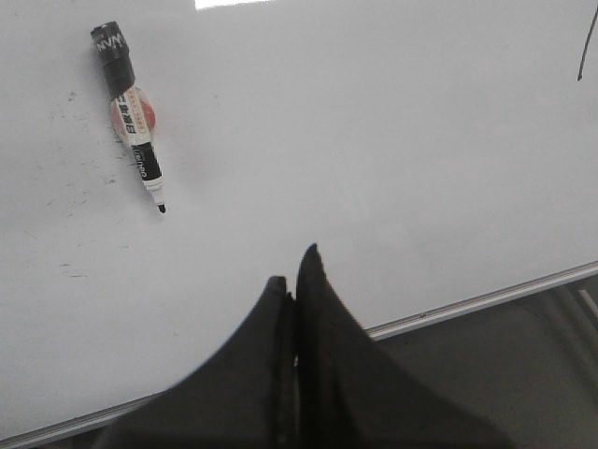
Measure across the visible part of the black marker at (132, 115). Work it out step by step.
True size ≈ 12.1 cm
Edge pixels: (98, 27), (163, 195)
Size in the image = √((163 − 98)² + (195 − 27)²) = 180 px
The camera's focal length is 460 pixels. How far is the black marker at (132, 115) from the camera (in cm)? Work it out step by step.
Depth = focal length × true size / size in the image = 460 × 12.1 / 180 = 30.9 cm
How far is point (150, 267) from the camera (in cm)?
38.9
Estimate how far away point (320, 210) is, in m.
0.414
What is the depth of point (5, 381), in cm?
38.7
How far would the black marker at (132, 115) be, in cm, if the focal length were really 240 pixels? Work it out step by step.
Depth = focal length × true size / size in the image = 240 × 12.1 / 180 = 16.1 cm
